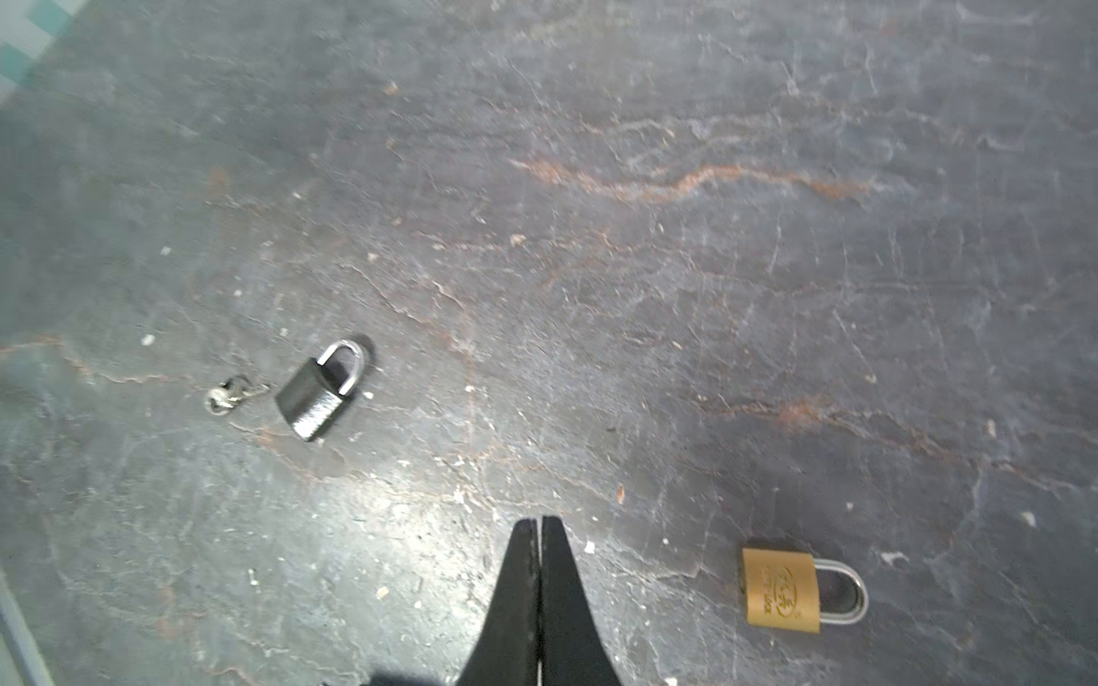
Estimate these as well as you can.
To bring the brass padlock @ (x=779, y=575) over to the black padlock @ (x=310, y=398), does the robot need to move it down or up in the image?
up
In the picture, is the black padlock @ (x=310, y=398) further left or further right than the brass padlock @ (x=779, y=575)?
left
